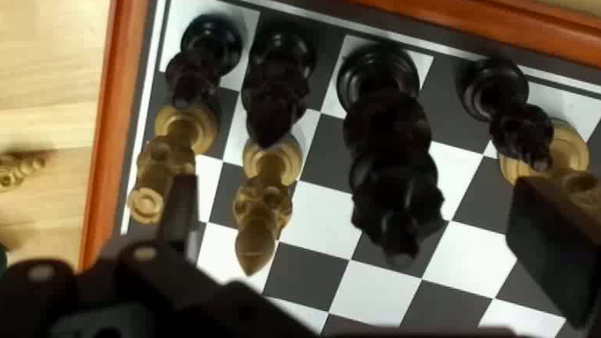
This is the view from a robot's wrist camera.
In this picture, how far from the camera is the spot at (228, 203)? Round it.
Approximately 0.30 m.
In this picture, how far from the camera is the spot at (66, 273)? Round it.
Approximately 0.10 m.
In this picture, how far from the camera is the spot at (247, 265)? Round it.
Approximately 0.22 m.
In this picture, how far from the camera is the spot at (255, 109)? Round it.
Approximately 0.19 m.
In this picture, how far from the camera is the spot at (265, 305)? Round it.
Approximately 0.09 m.
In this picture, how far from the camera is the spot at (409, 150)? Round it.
Approximately 0.18 m.
